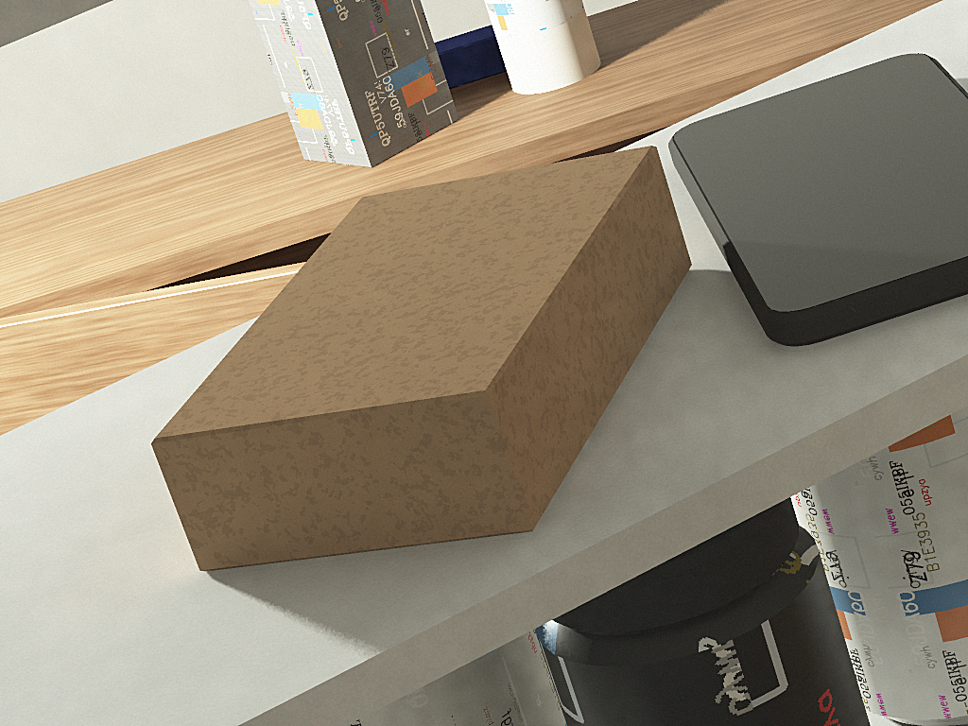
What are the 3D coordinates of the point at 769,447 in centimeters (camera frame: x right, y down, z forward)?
(5.7, 1.7, 59.2)

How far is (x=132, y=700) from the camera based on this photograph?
57.5 cm

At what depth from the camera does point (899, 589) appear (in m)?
0.74

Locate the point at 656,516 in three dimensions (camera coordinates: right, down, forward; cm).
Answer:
(3.4, 3.0, 58.0)

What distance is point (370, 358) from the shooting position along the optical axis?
612mm

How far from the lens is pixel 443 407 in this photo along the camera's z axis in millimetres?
582

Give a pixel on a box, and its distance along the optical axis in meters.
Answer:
[428,365], 0.599 meters

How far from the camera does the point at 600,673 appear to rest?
63.5cm

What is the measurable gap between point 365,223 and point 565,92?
119.0 centimetres

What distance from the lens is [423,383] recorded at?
1.939 feet

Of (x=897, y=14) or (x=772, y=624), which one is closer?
(x=772, y=624)

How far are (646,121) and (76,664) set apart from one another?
1.24 meters

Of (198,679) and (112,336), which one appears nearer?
(198,679)

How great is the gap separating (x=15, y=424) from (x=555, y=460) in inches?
49.36

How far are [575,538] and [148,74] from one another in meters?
2.54

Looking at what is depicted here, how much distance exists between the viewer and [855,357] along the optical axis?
0.62m

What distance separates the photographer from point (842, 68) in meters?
0.80

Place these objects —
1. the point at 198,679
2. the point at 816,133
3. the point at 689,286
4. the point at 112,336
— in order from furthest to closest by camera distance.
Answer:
the point at 112,336 → the point at 816,133 → the point at 689,286 → the point at 198,679
